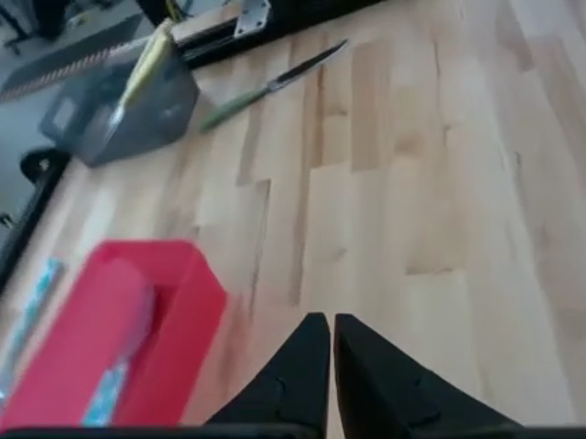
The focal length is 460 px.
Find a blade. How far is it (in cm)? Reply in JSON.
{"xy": [311, 62], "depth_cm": 57.4}
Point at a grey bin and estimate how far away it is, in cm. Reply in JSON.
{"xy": [76, 123], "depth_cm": 65.3}
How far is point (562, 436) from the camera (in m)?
0.035
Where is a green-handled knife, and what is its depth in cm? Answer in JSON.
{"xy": [244, 101], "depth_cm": 57.9}
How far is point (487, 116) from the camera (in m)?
0.408
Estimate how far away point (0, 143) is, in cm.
328.4
